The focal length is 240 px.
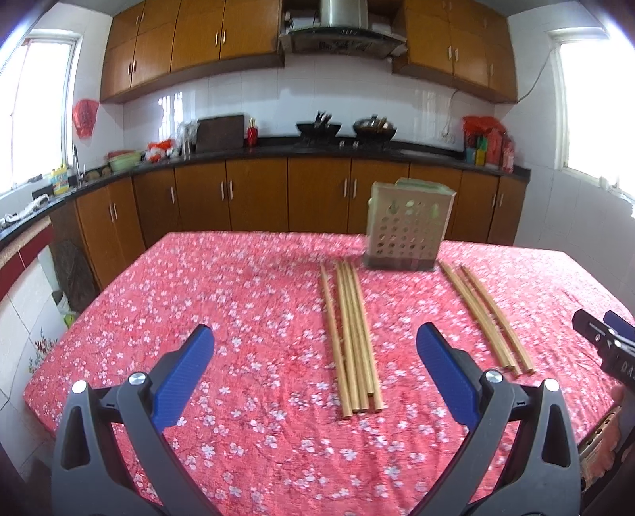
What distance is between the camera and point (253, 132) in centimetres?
167.1

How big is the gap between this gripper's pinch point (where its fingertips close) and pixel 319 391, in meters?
0.110

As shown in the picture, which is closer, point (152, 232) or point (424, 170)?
point (424, 170)

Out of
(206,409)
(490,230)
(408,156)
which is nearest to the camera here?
(206,409)

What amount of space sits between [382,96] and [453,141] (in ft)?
2.511

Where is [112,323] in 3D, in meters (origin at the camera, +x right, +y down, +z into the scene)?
(-0.282, 0.089, 0.240)

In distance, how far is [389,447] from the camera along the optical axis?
0.145 m

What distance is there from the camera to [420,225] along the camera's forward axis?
1.166 feet

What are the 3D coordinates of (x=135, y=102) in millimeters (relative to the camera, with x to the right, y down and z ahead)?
(-1732, -1494, 1466)

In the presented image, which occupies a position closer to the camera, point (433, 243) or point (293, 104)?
point (433, 243)

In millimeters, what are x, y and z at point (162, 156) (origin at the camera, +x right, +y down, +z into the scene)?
(-1285, -852, 1609)

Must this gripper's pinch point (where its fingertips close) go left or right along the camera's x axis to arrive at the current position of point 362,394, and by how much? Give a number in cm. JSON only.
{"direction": "right", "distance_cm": 4.1}

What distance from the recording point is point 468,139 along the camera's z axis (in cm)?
166.1

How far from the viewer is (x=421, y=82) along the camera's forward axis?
5.041 ft

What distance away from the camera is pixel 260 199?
144.0 cm

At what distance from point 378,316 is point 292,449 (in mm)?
192

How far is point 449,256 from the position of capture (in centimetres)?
44.7

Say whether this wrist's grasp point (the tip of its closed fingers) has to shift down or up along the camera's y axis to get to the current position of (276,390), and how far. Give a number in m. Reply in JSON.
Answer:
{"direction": "down", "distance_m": 0.085}

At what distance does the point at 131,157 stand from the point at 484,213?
2864mm

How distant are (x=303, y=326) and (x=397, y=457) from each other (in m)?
0.180

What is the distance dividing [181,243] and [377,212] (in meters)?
0.398

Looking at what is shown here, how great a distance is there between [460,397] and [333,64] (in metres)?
2.148

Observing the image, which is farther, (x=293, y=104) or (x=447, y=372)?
(x=293, y=104)

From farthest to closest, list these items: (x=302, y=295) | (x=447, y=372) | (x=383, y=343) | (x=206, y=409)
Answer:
(x=302, y=295)
(x=383, y=343)
(x=206, y=409)
(x=447, y=372)

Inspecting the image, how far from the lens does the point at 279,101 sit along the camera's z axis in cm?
162.9

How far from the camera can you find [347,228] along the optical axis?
1.553 meters

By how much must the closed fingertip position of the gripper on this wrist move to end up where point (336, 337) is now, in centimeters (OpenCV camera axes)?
(2.2, 5.1, 12.9)
